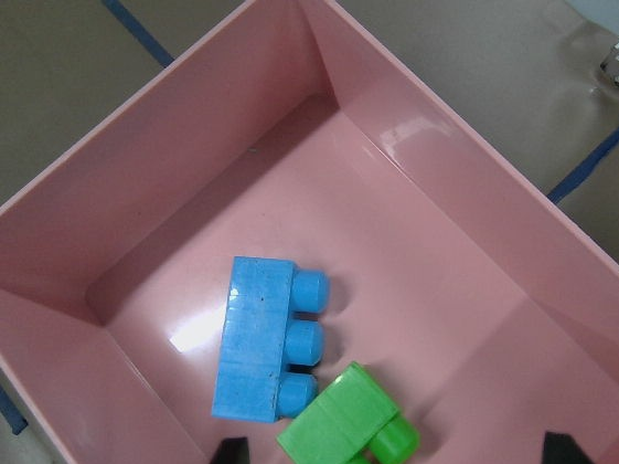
(1) with the green block located at (351, 417) as reference, is the blue block located at (266, 339) up or down in the image
1: down
2: up
Solution: 2
(2) Estimate the width of the blue block located at (266, 339): is it below 6 in?
1: No
2: Yes
Solution: 2
